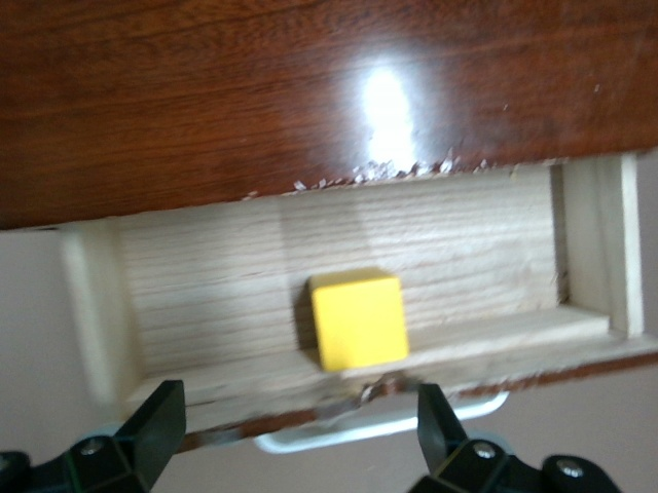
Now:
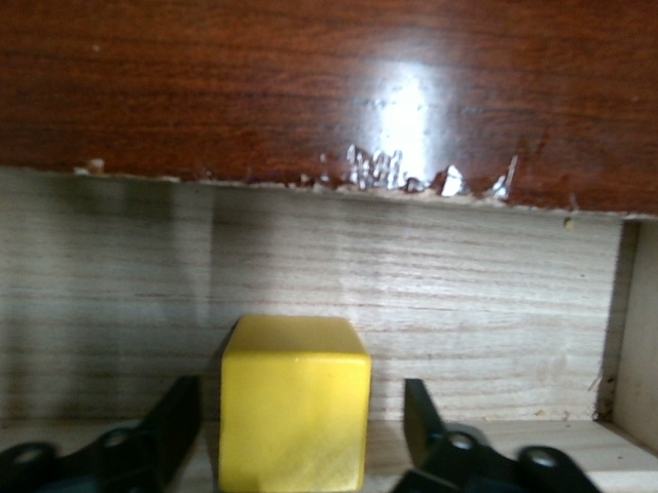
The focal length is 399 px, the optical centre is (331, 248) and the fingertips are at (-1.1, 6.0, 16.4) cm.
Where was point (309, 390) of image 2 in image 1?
[366, 303]
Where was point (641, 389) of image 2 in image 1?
[582, 275]
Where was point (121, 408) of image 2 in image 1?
[245, 351]
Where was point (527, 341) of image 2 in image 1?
[501, 259]
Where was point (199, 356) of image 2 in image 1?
[287, 308]
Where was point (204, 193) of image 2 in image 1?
[272, 203]
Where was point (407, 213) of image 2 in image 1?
[403, 189]
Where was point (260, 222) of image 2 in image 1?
[310, 214]
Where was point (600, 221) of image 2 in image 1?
[534, 169]
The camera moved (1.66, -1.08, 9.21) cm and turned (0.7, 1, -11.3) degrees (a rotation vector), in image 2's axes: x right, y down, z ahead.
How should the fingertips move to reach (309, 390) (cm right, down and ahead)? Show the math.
In image 1: (366, 303)
Lens distortion: small
Without the rotation = (366, 303) rotated by (-0.7, -1, 11.3) degrees = (347, 313)
Disparity in y = 313 - 390 = -77 px
Pixels from centre = 313 - 248 = 65 px
Depth = (focal length · move down - pixels from centre · move ahead) / disparity = (399 · (-1.08) - 65 · 9.21) / (-77) = (-430.92 - 598.65) / (-77) = -1029.57 / (-77) = 13.4 cm
Right of the camera = (x - centre x) · depth / focal length = (309 - 331) · 13.4 / 399 = -0.7 cm
Down from the camera = (y - centre y) · depth / focal length = (390 - 248) · 13.4 / 399 = 4.8 cm
Offset = (right, down, depth) - fingertips = (-0.7, 4.8, 13.4) - (-1.1, 6.0, 16.4) = (0.4, -1.2, -3.0) cm
If I closed now, would that point be between the fingertips? maybe
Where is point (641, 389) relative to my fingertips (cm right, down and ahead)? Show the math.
In image 1: (582, 275)
Lens distortion: small
Without the rotation = (582, 275) rotated by (-0.7, -1, 11.3) degrees = (562, 327)
Disparity in x = 562 - 641 = -79 px
Pixels from centre = 562 - 331 = 231 px
Depth = (focal length · move right - pixels from centre · move ahead) / disparity = (399 · 1.66 - 231 · 9.21) / (-79) = (662.34 - 2127.51) / (-79) = -1465.17 / (-79) = 18.5 cm
Right of the camera ≈ 14.5 cm
Down from the camera ≈ 6.7 cm
Offset = (right, down, depth) - fingertips = (14.5, 6.7, 18.5) - (-1.1, 6.0, 16.4) = (15.6, 0.7, 2.1) cm
If I closed now, would that point be between the fingertips? no
